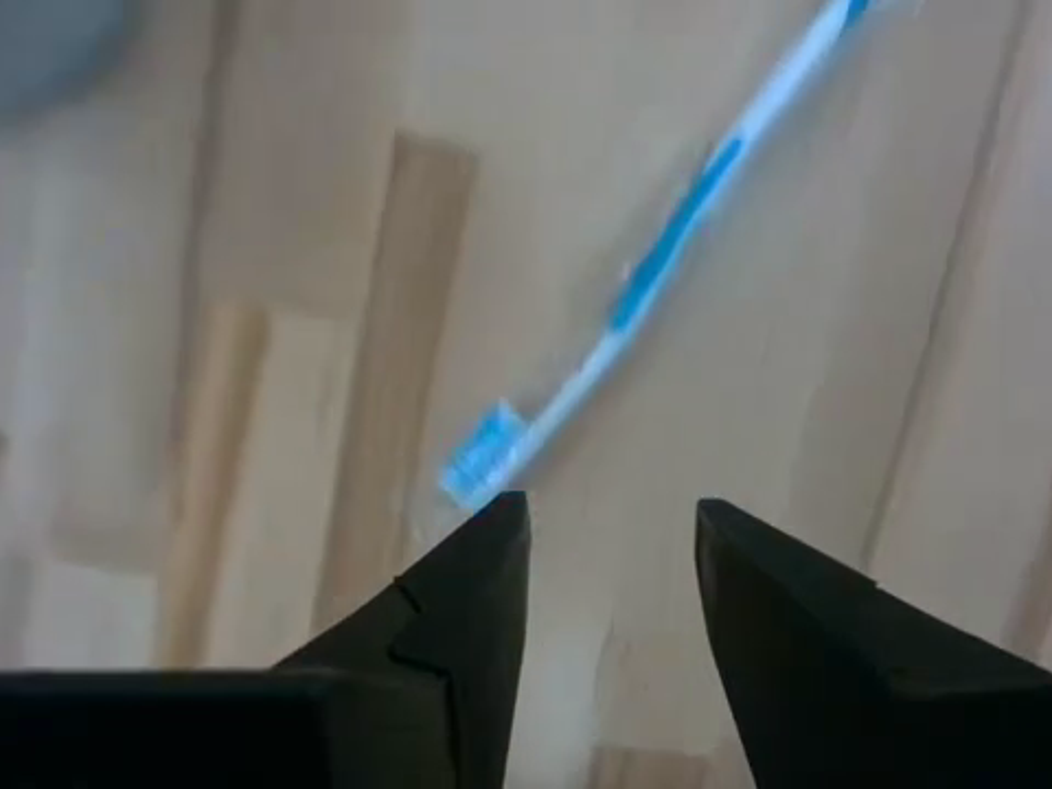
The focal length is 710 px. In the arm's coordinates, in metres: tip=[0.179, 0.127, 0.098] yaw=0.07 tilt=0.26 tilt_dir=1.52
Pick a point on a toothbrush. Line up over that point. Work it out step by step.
Toothbrush: pixel (507, 441)
Spot straight below the gripper: (576, 436)
Offset right in the image ~ -0.019 m
Offset up in the image ~ -0.001 m
Image right, in the arm's axes = (cos(yaw), sin(yaw)) = (cos(0.07), sin(0.07)) = (0.998, 0.070)
Image up, in the arm's axes = (-sin(yaw), cos(yaw)) = (-0.070, 0.998)
Move = offset right * image right + offset up * image up = -0.019 * (0.998, 0.070) + (-0.001) * (-0.070, 0.998) = (-0.019, -0.002) m
New position = tip + move = (0.179, 0.127) + (-0.019, -0.002) = (0.160, 0.125) m
Distance to move = sqrt((-0.019)**2 + (-0.002)**2) = 0.019 m
Lined up before the move (within 0.02 m)? 0.019 < 0.02, so yes
